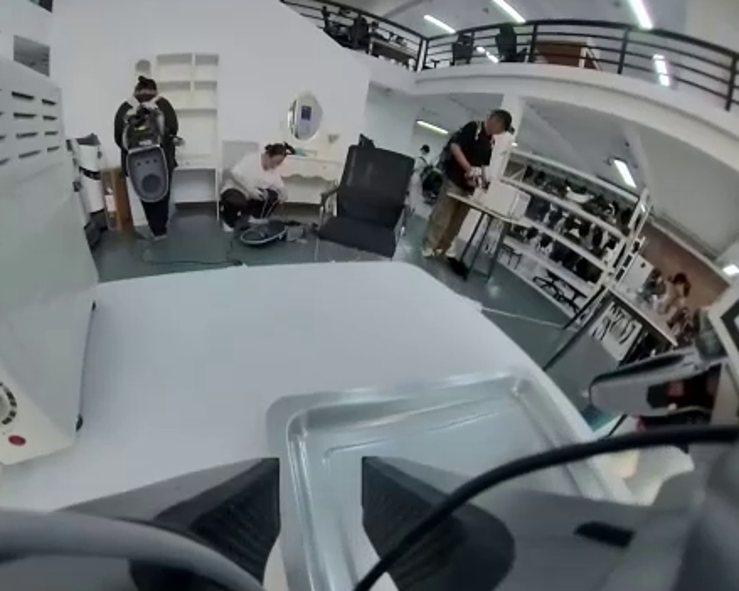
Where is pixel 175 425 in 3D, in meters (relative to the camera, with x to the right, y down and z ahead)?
(-0.157, 0.105, 0.153)

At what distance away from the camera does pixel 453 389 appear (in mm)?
241

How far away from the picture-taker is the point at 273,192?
2.544 m

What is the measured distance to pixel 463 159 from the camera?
2.330 meters

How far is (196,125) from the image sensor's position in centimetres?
229.5

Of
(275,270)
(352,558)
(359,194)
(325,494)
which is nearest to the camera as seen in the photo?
(352,558)

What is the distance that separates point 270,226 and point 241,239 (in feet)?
1.188

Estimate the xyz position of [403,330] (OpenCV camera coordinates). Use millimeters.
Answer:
(47, 48, 348)

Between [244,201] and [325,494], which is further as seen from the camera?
[244,201]

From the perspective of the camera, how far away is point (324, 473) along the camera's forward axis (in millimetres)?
165

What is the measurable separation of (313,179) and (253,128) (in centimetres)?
100.1

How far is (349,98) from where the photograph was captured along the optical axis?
3.083 meters

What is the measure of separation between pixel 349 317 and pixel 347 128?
3796mm

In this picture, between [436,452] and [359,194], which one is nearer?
[436,452]

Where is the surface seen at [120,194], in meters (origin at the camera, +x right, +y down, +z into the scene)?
(-2.574, -1.220, 1.882)

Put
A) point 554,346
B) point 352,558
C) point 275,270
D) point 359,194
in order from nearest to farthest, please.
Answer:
point 352,558
point 275,270
point 359,194
point 554,346

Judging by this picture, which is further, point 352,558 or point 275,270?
point 275,270

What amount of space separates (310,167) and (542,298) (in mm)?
3361

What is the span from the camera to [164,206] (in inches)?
74.28

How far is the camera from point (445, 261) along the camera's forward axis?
303.6 centimetres

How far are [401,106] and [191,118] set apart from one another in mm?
4561

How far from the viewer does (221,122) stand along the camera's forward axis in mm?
2410

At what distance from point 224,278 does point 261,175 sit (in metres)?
2.543
